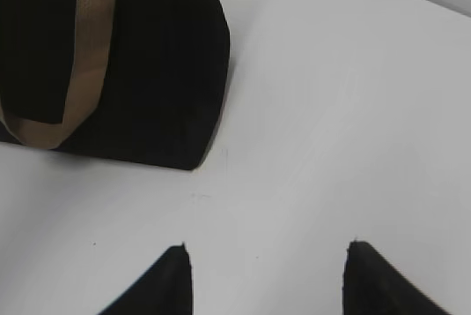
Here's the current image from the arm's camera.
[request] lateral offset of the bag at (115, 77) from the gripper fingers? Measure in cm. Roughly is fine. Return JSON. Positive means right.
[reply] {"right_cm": -12}
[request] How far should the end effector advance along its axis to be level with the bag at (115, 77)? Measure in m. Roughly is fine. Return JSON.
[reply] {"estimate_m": 0.27}
